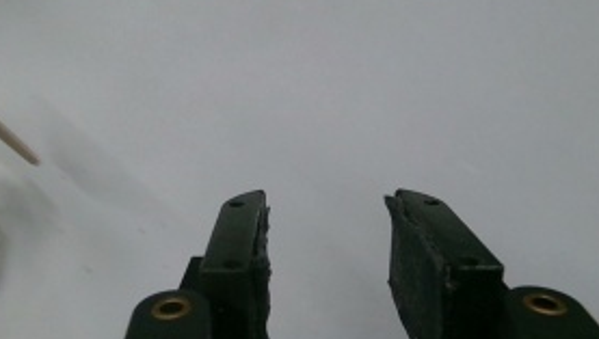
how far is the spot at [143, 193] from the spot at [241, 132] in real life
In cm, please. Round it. About 5 cm.
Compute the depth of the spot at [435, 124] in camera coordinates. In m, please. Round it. About 0.23 m.
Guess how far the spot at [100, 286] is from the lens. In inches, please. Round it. About 8 in.
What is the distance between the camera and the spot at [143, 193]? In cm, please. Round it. About 22 cm.
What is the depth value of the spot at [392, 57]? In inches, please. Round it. About 10 in.
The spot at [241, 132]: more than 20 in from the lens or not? No.
